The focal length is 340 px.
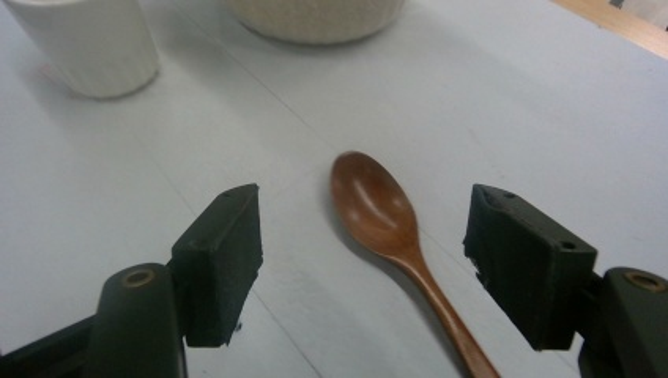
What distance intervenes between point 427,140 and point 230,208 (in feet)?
0.590

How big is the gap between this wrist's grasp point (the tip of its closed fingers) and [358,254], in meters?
0.082

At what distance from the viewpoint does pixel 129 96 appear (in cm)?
23.5

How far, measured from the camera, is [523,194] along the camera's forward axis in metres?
0.219

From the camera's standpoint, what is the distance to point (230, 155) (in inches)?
8.52

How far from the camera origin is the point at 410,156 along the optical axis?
22.7 centimetres

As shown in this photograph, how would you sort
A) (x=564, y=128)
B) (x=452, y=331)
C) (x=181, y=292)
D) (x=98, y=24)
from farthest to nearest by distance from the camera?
(x=564, y=128)
(x=98, y=24)
(x=452, y=331)
(x=181, y=292)

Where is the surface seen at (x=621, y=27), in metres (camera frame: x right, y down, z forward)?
(0.309, -0.173, 0.365)

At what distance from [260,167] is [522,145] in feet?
0.595

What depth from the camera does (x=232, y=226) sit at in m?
0.077

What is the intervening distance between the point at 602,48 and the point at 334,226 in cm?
30.8

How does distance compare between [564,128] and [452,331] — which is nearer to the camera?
[452,331]

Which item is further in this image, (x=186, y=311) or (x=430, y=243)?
(x=430, y=243)

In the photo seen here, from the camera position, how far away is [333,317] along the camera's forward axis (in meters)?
0.170

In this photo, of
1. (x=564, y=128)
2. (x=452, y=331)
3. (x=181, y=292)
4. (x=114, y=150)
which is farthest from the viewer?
(x=564, y=128)

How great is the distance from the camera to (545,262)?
2.73 inches

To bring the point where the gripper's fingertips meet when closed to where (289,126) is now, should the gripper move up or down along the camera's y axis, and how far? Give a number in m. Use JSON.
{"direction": "up", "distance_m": 0.048}

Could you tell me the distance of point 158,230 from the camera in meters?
0.187

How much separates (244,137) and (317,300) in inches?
4.52

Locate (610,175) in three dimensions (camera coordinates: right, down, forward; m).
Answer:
(0.190, -0.009, 0.233)

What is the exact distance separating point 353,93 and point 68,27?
0.174m

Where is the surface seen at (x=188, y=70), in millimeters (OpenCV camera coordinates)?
(-108, -88, 254)

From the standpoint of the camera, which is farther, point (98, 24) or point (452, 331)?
point (98, 24)

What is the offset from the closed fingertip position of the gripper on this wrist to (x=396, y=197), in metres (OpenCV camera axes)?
(0.026, -0.001, 0.080)

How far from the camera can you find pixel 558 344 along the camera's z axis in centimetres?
7.2

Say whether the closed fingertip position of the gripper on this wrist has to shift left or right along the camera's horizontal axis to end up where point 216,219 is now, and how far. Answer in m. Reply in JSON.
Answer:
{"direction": "left", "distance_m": 0.036}

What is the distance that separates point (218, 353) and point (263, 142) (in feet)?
0.412
